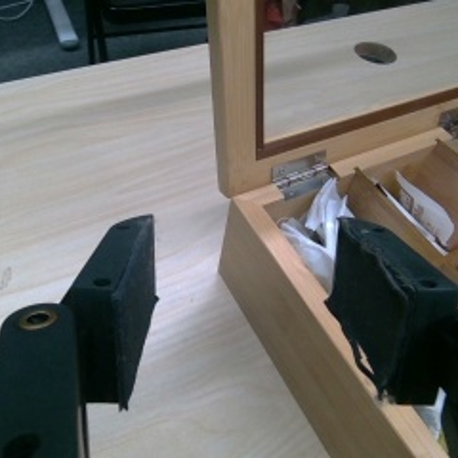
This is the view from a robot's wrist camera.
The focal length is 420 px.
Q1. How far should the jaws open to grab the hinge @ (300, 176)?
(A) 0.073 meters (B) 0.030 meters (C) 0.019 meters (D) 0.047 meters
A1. (C)

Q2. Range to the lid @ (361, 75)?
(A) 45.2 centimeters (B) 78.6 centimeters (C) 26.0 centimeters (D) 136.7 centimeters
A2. (C)

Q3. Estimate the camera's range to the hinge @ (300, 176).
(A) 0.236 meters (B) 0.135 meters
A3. (A)

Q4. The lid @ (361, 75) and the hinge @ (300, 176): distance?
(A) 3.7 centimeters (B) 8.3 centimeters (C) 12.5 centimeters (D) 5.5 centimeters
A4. (B)

